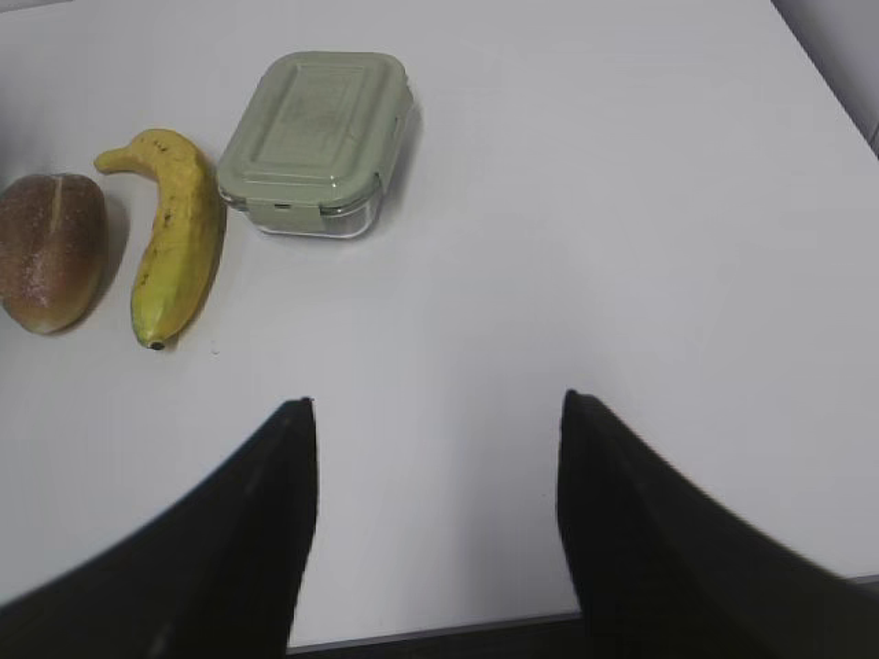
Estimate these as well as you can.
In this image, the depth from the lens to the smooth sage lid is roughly 41.9 cm.
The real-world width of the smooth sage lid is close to 10.6 cm.
